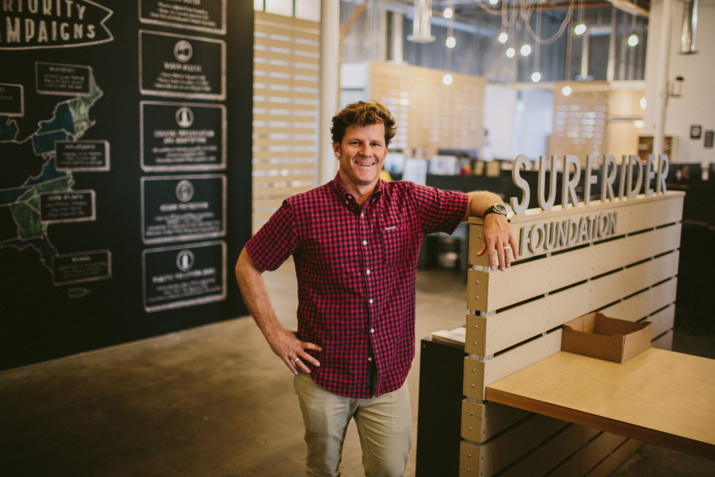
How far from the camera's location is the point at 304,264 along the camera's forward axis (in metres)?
2.10

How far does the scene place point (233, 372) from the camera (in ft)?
14.4

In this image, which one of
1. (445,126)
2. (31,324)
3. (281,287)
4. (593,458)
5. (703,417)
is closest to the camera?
(703,417)

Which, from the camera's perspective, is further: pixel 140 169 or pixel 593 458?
pixel 140 169

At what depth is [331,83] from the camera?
220 inches

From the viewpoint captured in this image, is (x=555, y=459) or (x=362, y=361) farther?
(x=555, y=459)

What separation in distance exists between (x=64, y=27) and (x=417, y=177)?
4785mm

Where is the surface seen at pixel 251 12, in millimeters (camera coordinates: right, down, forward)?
(-880, -1867, 5418)

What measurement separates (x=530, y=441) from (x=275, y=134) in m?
5.69

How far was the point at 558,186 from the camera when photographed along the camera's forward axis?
543 cm

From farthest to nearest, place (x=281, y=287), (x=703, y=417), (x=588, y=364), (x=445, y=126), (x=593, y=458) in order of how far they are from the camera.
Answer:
(x=445, y=126) > (x=281, y=287) > (x=593, y=458) > (x=588, y=364) > (x=703, y=417)

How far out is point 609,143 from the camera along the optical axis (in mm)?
13870

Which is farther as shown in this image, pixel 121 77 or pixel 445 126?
pixel 445 126

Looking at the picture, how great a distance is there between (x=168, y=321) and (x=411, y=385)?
83.9 inches

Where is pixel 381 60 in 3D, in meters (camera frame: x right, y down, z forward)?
(0.46, -3.42, 12.57)

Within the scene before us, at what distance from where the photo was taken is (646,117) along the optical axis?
38.7ft

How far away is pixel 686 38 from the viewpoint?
33.6 ft

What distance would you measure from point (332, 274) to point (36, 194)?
3.09 m

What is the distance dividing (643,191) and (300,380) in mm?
2530

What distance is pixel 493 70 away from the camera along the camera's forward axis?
15251mm

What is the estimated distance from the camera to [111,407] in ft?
12.4

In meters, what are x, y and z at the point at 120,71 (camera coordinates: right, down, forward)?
(-1.69, -1.19, 4.67)

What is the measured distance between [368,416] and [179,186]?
3514 mm
